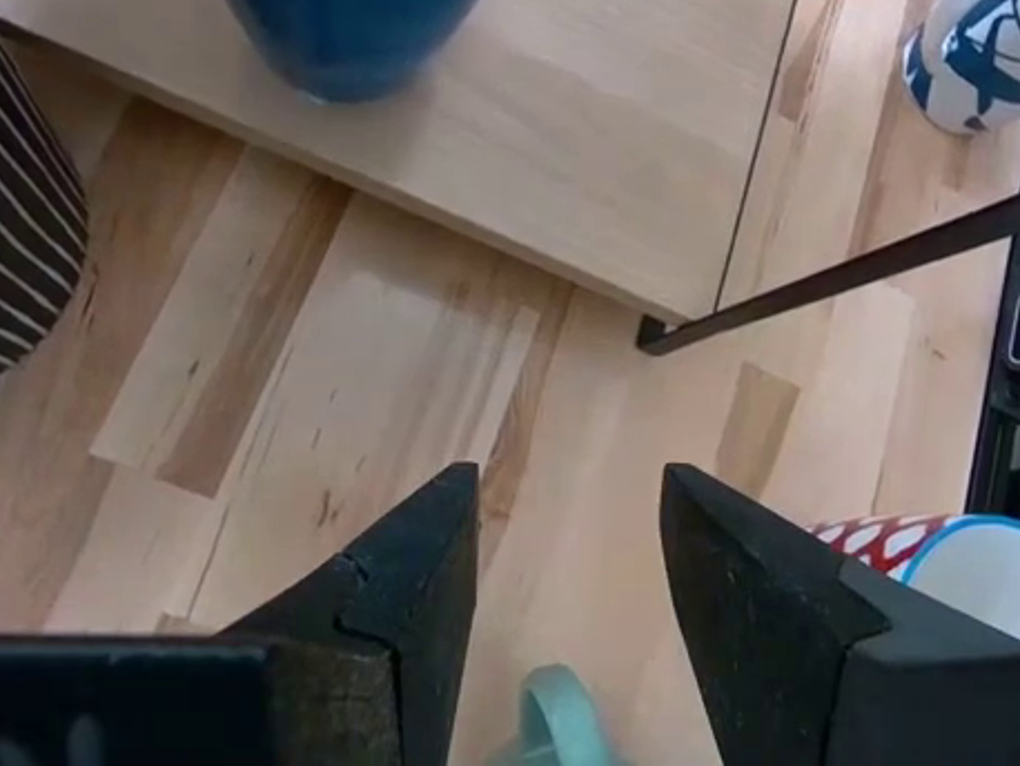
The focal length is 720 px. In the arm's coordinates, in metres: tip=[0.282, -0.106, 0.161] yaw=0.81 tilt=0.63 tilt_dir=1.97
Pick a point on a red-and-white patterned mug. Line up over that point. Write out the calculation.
Red-and-white patterned mug: pixel (978, 562)
Going straight down, the gripper lands at: (413, 520)
Error right in the picture ~ 0.162 m
Error up in the picture ~ -0.015 m
Picture right, in the arm's axes = (cos(yaw), sin(yaw)) = (cos(0.81), sin(0.81)) = (0.689, 0.724)
Picture up, in the arm's axes = (-sin(yaw), cos(yaw)) = (-0.724, 0.689)
Move = error right * picture right + error up * picture up = 0.162 * (0.689, 0.724) + (-0.015) * (-0.724, 0.689) = (0.122, 0.107) m
Goal = tip + move = (0.282, -0.106) + (0.122, 0.107) = (0.404, 0.001) m
Distance to move = sqrt(0.122**2 + 0.107**2) = 0.162 m
Lined up to begin with (within 0.02 m)? 0.162 >= 0.02, so no
